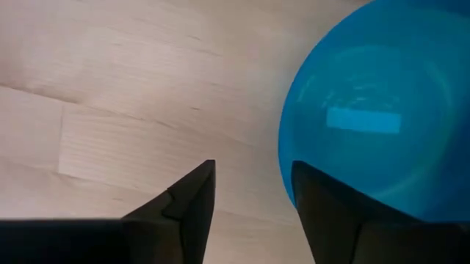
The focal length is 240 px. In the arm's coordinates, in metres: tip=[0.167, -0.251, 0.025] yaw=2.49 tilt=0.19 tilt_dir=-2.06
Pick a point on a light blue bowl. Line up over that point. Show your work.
Light blue bowl: at (376, 119)
Where the gripper would land: (252, 151)
Offset right in the picture ≈ 0.072 m
Offset up in the picture ≈ 0.019 m
Picture right, in the arm's axes = (cos(yaw), sin(yaw)) = (cos(2.49), sin(2.49)) = (-0.795, 0.606)
Picture up, in the arm's axes = (-sin(yaw), cos(yaw)) = (-0.606, -0.795)
Move = offset right × picture right + offset up × picture up = 0.072 × (-0.795, 0.606) + 0.019 × (-0.606, -0.795) = (-0.069, 0.029) m
Target = tip + move = (0.167, -0.251) + (-0.069, 0.029) = (0.098, -0.222) m
Length of the move = √((-0.069)² + 0.029²) = 0.075 m
Already lined up (within 0.02 m)? 0.075 ≥ 0.02, so no
